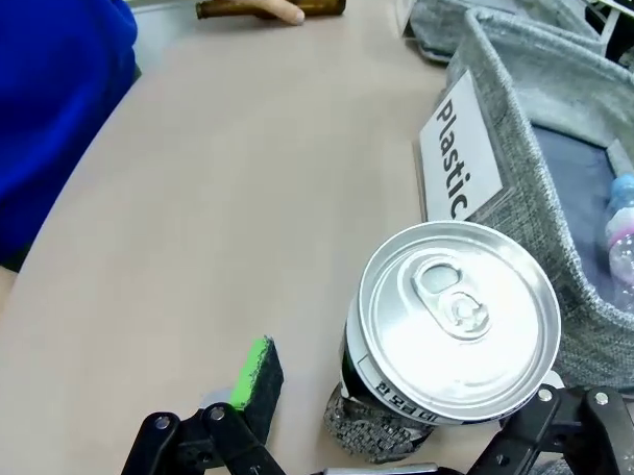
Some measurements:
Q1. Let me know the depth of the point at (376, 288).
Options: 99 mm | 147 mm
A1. 99 mm

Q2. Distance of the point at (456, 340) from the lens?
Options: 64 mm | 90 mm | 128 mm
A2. 90 mm

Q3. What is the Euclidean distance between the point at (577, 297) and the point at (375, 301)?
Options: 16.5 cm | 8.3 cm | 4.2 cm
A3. 8.3 cm

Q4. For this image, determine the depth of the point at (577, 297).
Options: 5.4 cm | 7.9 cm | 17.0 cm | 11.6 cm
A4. 11.6 cm

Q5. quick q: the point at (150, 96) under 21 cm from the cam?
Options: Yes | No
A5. No

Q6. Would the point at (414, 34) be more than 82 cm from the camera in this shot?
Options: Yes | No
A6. No

